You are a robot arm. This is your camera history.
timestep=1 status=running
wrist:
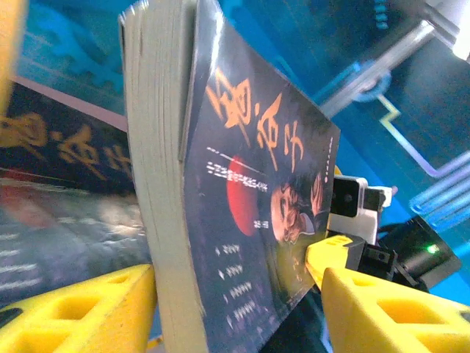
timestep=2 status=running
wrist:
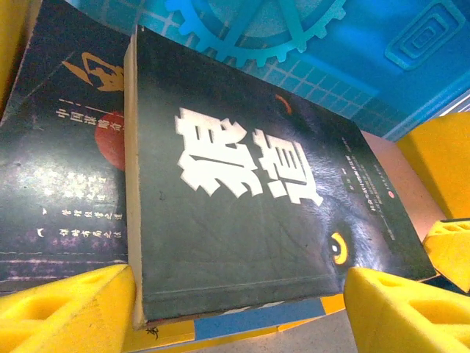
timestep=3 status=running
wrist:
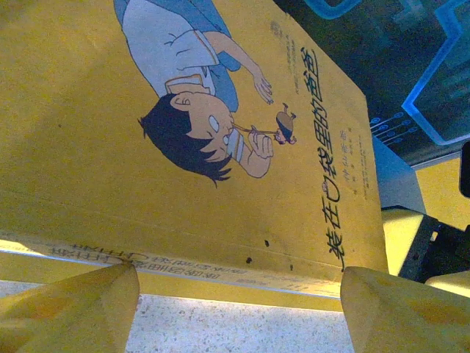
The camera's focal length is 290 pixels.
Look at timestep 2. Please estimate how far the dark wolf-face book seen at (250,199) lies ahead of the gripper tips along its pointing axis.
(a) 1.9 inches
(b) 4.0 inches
a

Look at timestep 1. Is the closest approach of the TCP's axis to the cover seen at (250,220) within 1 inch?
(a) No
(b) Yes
b

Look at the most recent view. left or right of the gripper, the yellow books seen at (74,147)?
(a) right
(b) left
b

